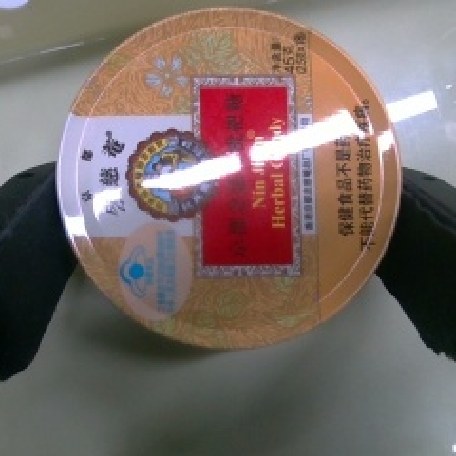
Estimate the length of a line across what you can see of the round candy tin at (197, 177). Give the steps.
Actual size ≈ 6.3 cm
Endpoints: (57, 177), (399, 177)
Size in pixels = 399 − 57 = 342 px
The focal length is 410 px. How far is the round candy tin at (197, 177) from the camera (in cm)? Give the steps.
Depth = focal length × actual size / size in pixels = 410 × 6.3 / 342 = 7.6 cm
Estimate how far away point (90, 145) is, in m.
0.07
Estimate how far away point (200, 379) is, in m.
0.10
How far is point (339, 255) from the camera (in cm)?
7.5
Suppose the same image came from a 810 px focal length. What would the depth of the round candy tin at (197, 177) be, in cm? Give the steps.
Depth = focal length × actual size / size in pixels = 810 × 6.3 / 342 = 14.9 cm
